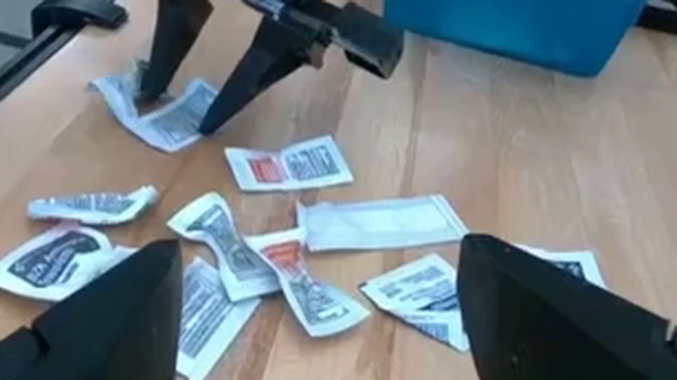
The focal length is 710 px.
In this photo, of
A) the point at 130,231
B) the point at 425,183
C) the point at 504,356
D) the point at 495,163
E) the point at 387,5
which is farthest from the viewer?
the point at 387,5

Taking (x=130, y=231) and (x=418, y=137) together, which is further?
(x=418, y=137)

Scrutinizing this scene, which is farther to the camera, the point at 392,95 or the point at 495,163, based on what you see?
the point at 392,95

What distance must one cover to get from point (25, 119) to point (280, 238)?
6.21 inches

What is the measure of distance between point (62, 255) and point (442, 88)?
0.952 ft

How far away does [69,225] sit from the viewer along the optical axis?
30.7cm

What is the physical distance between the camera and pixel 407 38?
54.5 centimetres

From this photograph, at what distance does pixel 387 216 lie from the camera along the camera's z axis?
0.367 metres

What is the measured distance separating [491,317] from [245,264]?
0.221 m

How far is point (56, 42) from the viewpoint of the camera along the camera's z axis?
0.439m

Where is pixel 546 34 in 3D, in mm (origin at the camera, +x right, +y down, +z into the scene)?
(148, -114, 531)

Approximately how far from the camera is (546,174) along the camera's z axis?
1.413 ft

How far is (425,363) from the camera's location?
29.8cm

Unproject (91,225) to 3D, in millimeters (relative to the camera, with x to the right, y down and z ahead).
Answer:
(-111, 16, 312)

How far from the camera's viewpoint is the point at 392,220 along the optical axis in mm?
365

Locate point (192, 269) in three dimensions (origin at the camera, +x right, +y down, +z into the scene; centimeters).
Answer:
(-6.3, 3.3, 30.2)

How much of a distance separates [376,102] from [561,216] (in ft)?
0.426

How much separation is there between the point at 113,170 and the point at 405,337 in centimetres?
16.3

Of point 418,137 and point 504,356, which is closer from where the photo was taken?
point 504,356

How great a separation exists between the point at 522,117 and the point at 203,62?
8.26 inches

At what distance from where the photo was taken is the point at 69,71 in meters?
0.414

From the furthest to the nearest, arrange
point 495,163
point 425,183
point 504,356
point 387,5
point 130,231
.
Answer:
point 387,5, point 495,163, point 425,183, point 130,231, point 504,356

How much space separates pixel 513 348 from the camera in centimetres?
9.3
